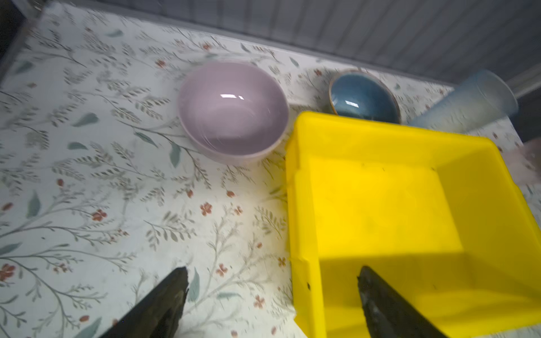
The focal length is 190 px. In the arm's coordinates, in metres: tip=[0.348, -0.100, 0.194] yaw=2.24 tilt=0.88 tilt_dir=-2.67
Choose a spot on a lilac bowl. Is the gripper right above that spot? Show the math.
Lilac bowl: at (232, 110)
Where the gripper would land: (236, 263)
Gap right in the picture ≈ -0.021 m
Gap up in the picture ≈ 0.230 m
Picture right, in the arm's axes = (cos(yaw), sin(yaw)) = (cos(2.24), sin(2.24)) = (-0.620, 0.784)
Picture up, in the arm's axes = (-sin(yaw), cos(yaw)) = (-0.784, -0.620)
Move = gap right × picture right + gap up × picture up = -0.021 × (-0.620, 0.784) + 0.230 × (-0.784, -0.620) = (-0.167, -0.159) m
New position = tip + move = (0.348, -0.100) + (-0.167, -0.159) = (0.181, -0.259) m
Distance to move = √((-0.167)² + (-0.159)²) = 0.231 m
Lined up (within 0.02 m)? 0.231 ≥ 0.02, so no
